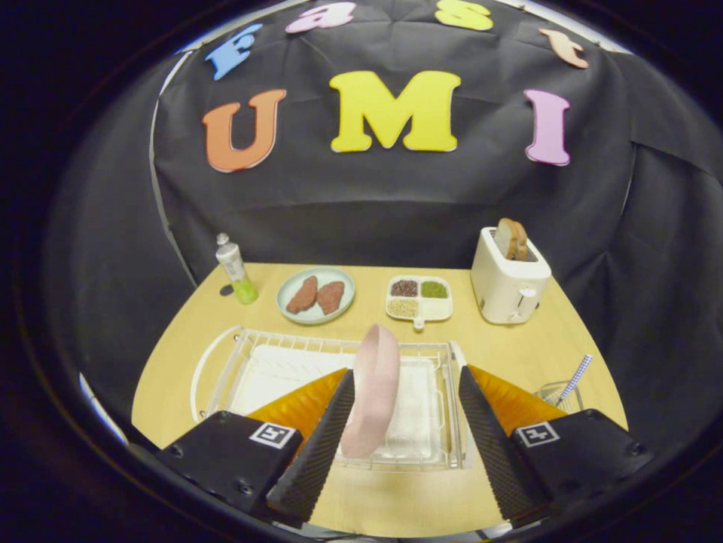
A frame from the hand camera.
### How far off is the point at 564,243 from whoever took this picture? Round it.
Around 25 in.

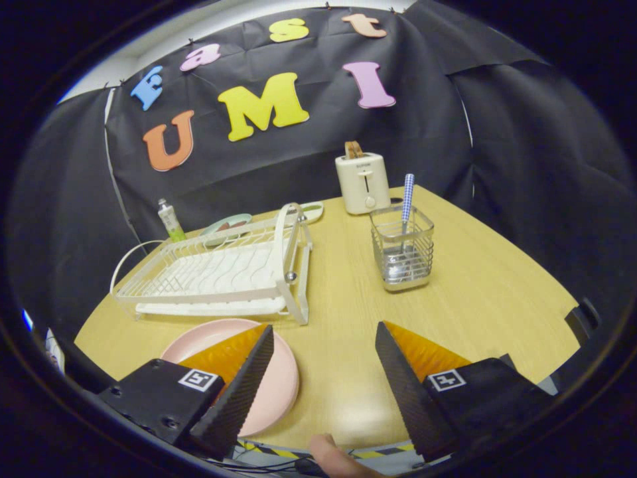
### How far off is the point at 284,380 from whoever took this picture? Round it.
Around 7 in.

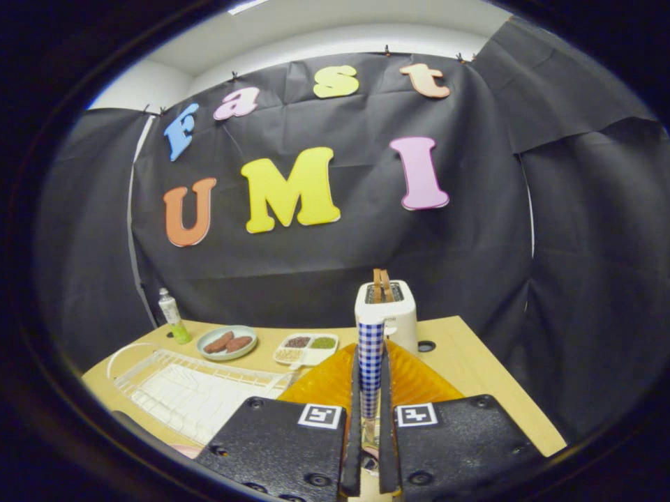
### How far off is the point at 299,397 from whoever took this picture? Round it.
Around 3 in.

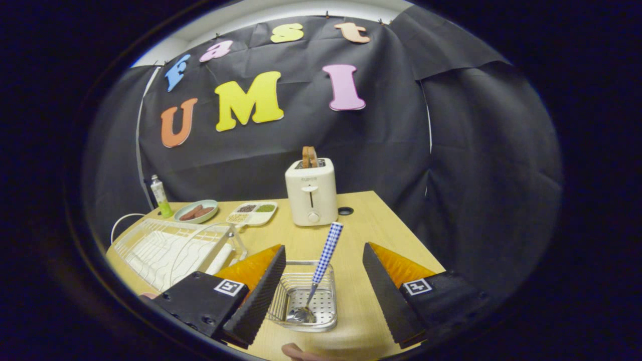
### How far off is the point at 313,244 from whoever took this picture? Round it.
Around 13 in.

